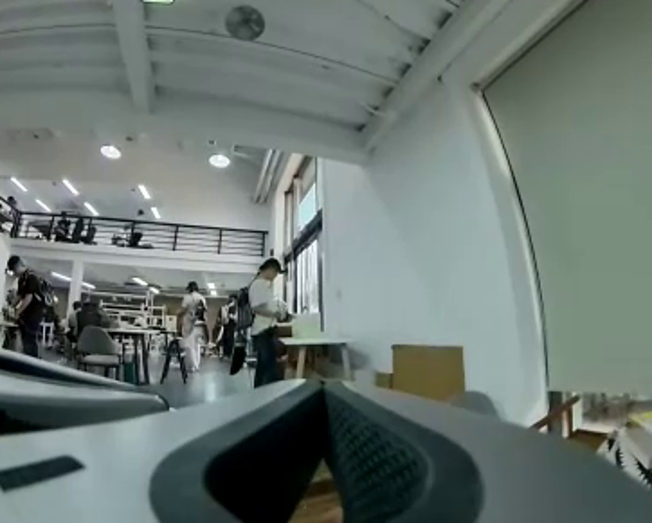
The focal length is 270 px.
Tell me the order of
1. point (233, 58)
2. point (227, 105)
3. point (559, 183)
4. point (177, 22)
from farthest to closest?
1. point (227, 105)
2. point (233, 58)
3. point (177, 22)
4. point (559, 183)

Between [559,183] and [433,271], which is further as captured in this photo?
[433,271]

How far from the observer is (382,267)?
2.149 metres

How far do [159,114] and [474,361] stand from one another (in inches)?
103.64

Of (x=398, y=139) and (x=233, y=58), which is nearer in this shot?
(x=233, y=58)

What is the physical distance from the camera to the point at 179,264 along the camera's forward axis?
505.2cm

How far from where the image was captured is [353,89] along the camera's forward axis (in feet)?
6.100

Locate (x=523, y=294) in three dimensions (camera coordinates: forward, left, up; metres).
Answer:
(1.098, -0.909, -0.162)

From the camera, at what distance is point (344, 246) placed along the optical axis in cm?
283.5

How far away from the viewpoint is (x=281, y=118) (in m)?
2.076

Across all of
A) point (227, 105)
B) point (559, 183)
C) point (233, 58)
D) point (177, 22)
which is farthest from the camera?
point (227, 105)

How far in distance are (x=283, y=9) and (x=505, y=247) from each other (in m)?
1.745

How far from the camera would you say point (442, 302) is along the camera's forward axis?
4.984 feet

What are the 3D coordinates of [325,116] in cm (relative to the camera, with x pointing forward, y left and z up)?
(216.5, 0.5, 125.4)

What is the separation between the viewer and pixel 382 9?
47.58 inches

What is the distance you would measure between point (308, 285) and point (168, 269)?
2.852 meters

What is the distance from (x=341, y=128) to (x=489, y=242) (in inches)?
65.15

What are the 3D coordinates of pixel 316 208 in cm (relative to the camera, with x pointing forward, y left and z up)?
(479.8, 17.6, 95.3)

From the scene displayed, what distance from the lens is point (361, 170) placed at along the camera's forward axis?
253.7 centimetres

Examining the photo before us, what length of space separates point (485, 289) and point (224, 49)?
211.3cm

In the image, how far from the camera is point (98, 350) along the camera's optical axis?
2.157m

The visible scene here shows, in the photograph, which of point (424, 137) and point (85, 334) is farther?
point (85, 334)

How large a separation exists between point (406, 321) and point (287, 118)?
6.112 feet
